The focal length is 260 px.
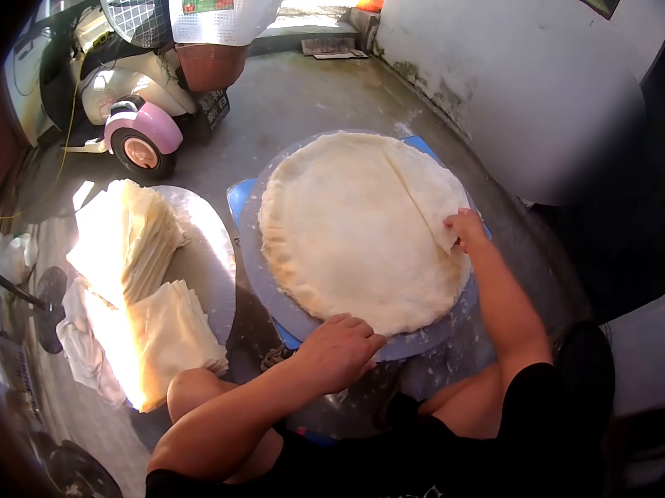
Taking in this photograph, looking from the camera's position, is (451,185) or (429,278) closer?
(429,278)

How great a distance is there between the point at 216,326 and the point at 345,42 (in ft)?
7.344

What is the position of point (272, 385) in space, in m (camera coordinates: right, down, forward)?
(-0.071, 0.153, 0.254)

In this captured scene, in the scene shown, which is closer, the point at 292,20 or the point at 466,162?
the point at 466,162

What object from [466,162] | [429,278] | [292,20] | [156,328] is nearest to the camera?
[156,328]

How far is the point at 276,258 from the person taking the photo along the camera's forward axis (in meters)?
0.491

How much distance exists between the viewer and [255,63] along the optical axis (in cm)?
135.1

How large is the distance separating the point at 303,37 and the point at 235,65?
1289 mm

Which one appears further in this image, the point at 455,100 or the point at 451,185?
the point at 455,100

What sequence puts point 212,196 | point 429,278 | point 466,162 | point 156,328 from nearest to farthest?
point 156,328 → point 429,278 → point 212,196 → point 466,162

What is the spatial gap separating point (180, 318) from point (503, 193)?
160.2cm

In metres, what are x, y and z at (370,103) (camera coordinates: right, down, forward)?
(0.217, -0.891, 1.370)

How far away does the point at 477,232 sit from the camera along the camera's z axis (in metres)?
0.443

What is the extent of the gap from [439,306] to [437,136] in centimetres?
123.3

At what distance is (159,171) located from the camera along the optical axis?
34.82 inches

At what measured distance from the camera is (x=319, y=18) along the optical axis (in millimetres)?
1576

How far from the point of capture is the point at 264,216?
51.0 centimetres

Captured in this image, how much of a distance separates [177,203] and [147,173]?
0.527 m

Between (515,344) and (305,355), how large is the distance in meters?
0.291

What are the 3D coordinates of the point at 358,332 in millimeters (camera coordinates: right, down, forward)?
(32, 110, 322)

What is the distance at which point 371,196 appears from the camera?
1.889ft

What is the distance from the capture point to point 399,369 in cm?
74.1

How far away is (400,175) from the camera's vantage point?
61.1cm
